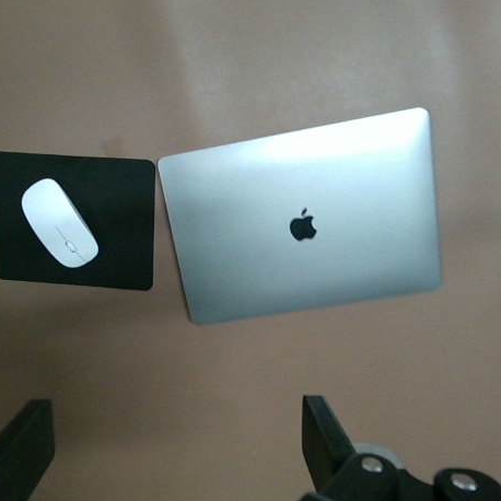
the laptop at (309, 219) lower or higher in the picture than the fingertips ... higher
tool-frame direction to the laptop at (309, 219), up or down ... up
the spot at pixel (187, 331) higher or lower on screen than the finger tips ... higher
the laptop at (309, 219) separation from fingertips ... 36.2 centimeters
